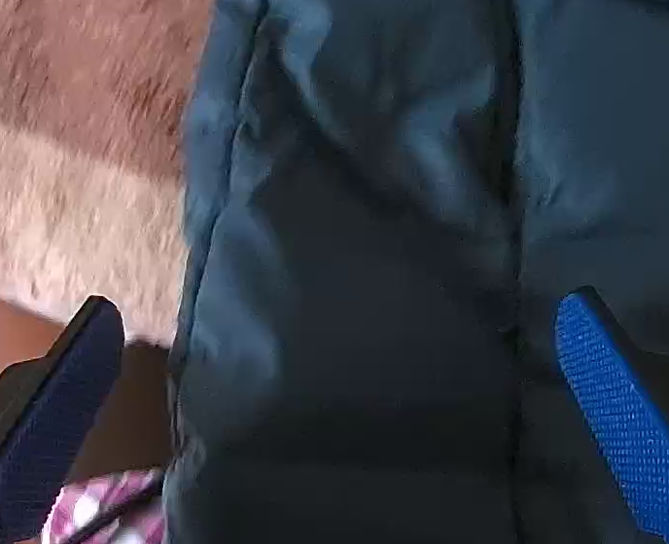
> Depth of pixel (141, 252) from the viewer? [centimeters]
16.0
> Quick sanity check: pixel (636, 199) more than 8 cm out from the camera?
Yes
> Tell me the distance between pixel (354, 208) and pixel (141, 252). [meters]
0.066
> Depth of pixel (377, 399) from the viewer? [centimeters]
11.0
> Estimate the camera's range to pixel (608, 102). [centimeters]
13.3
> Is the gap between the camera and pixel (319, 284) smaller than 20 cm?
Yes
